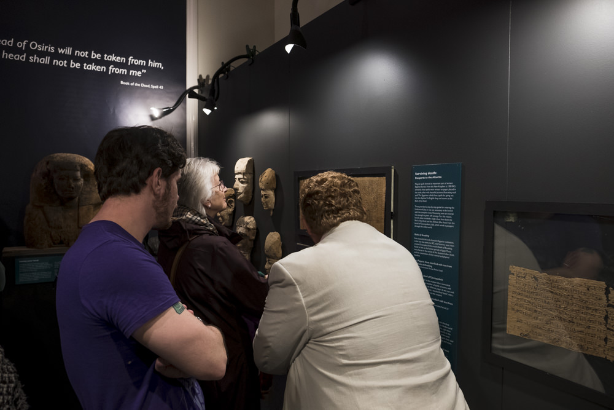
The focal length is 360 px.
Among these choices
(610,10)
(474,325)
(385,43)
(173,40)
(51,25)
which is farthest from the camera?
(173,40)

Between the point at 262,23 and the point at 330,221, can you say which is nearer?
the point at 330,221

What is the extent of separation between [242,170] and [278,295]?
272 cm

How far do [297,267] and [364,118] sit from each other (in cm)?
155

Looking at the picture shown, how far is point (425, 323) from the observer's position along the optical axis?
119 centimetres

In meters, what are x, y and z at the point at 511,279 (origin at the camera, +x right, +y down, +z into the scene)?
(0.93, 0.34, 1.63)

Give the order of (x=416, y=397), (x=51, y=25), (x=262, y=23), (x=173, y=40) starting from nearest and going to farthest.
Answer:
1. (x=416, y=397)
2. (x=51, y=25)
3. (x=173, y=40)
4. (x=262, y=23)

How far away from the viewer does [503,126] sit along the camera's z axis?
167 centimetres

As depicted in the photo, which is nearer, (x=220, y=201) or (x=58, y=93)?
(x=220, y=201)

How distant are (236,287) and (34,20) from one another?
3606 millimetres

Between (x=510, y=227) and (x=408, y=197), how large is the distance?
0.61 meters

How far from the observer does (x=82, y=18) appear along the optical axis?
3.64 metres

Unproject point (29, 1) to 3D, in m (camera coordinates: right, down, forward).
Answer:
(-2.62, -1.92, 3.40)

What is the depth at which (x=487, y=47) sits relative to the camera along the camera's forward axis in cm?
174

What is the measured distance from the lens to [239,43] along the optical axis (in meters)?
5.07

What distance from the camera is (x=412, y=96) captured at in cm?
210

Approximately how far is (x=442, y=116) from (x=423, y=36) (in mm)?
485

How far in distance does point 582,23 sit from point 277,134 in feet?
7.95

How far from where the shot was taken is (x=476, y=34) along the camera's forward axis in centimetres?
178

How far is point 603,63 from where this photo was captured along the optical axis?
136cm

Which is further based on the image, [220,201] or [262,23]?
[262,23]

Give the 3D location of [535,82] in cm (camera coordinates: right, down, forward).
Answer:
(99, -53, 156)

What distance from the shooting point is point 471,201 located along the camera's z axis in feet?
5.92
